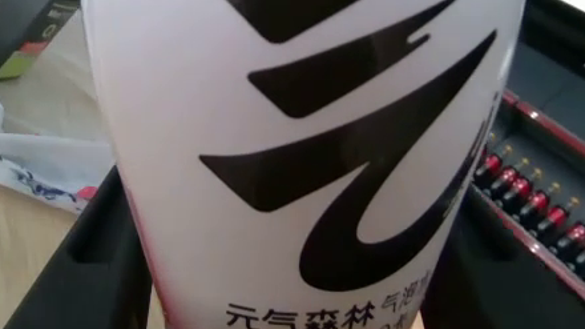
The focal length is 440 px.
The surface at (544,281) is less than 20 centimeters from camera, true? Yes.
The surface at (43,160): less than 40 centimeters from camera? Yes.
Which is farther away in this picture, the surface at (128,75) or the surface at (133,308)? The surface at (133,308).
Identify whichever of the surface at (460,247) and the surface at (249,215) lies farther from the camera. The surface at (460,247).
Along the viewing direction, how far away is the surface at (201,52) (cm)? 5 centimeters.
Checking: how far is the surface at (133,308) from the surface at (249,215) (cm)? 4 centimeters.
Q: distance between the surface at (201,52) and the surface at (128,75) (cm)? 1 centimeter.
